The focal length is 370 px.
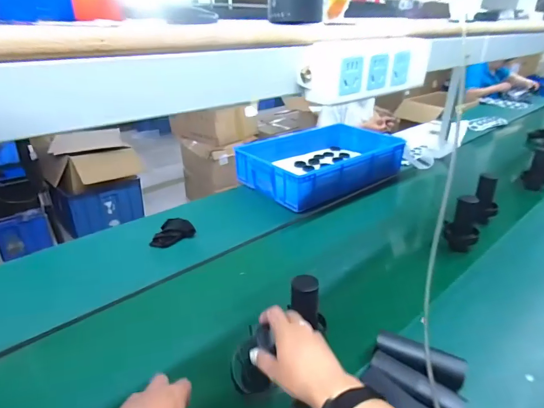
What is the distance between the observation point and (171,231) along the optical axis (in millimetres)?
1120

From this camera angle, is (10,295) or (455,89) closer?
(10,295)

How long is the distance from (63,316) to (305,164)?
106.3 cm

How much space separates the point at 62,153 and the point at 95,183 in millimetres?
262

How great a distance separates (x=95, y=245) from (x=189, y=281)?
0.29 meters

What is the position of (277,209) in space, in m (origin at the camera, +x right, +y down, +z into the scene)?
(0.022, 0.019, 1.346)

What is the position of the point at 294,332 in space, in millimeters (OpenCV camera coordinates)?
(29, 166, 471)

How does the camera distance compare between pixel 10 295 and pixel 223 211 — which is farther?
pixel 223 211

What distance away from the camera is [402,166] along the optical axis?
64.31 inches

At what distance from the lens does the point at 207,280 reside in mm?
984

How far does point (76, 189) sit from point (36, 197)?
0.22 m

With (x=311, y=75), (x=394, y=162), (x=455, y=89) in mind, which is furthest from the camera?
(x=455, y=89)

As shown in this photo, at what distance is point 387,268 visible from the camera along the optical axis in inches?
71.79

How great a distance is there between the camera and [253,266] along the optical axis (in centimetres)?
101.9

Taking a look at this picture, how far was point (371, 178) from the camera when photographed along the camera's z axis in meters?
1.51

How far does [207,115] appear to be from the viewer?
250.9 cm

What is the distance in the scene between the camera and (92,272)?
1.01 m

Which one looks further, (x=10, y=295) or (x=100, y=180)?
(x=100, y=180)

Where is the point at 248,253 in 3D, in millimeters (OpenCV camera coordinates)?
(-64, 138, 1025)

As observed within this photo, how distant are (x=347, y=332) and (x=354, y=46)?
1605 mm

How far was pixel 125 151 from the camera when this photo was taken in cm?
249.6

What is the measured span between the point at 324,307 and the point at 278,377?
1339 millimetres

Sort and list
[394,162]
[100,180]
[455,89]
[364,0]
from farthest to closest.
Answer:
[100,180]
[455,89]
[394,162]
[364,0]
